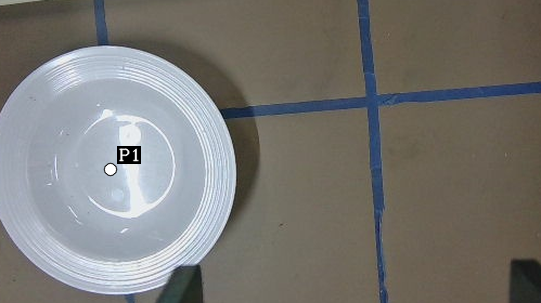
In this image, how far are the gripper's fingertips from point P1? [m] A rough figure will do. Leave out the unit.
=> 0.38
